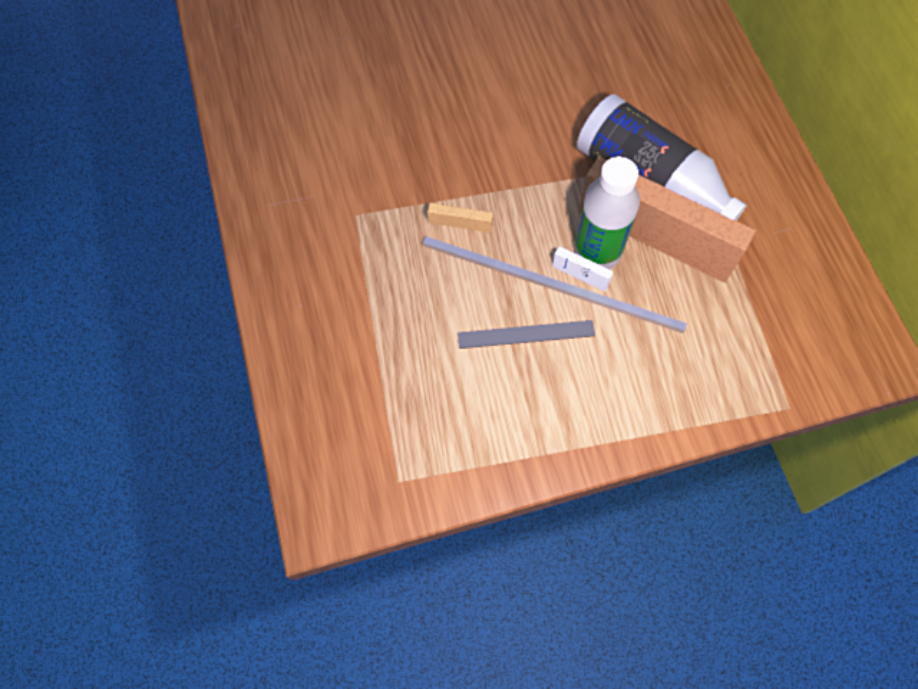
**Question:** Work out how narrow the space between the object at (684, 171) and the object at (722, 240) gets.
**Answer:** ~0.5cm

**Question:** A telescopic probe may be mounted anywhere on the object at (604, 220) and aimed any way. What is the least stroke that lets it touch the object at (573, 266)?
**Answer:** ~0.6cm

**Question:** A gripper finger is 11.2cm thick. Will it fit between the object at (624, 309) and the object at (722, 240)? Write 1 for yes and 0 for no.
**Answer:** 0

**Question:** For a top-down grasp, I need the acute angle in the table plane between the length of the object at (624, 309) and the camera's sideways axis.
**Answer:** ~21°

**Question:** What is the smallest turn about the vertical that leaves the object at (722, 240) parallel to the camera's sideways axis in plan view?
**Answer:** ~31°

